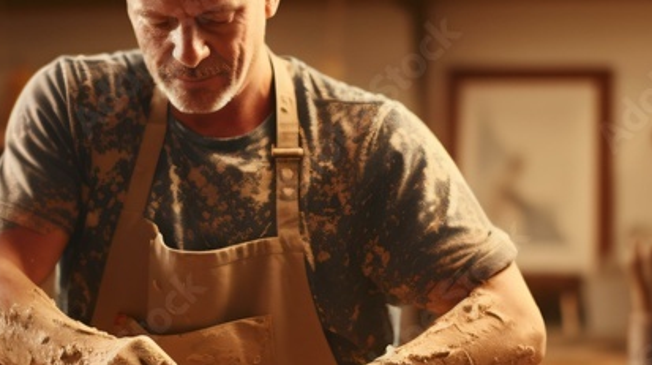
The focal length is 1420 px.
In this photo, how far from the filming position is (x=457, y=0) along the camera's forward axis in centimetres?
575

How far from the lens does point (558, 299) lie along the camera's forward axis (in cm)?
559

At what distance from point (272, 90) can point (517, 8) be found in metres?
2.93

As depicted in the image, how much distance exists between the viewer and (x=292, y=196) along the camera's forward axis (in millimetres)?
2866

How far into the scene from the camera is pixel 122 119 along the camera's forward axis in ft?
9.52

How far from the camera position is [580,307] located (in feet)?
18.3

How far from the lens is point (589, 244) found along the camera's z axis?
5629 millimetres

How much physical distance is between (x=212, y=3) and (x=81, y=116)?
1.51ft

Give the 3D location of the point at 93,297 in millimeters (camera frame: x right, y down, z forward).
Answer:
(-479, 237, 2911)

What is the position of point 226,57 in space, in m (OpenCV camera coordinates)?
(-0.19, -0.23, 2.65)

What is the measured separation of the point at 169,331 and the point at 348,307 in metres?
0.37

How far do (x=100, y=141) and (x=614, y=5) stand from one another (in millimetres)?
3267

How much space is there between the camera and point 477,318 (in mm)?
2597

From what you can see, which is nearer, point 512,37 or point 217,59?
point 217,59

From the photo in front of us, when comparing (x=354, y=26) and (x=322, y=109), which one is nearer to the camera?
(x=322, y=109)

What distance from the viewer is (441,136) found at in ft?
18.7

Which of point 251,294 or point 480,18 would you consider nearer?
point 251,294

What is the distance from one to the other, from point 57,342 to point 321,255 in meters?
0.63

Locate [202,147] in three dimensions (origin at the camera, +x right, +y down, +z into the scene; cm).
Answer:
(-25, -7, 290)

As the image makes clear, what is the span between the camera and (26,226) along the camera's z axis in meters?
2.78

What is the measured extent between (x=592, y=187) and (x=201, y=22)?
3301 mm
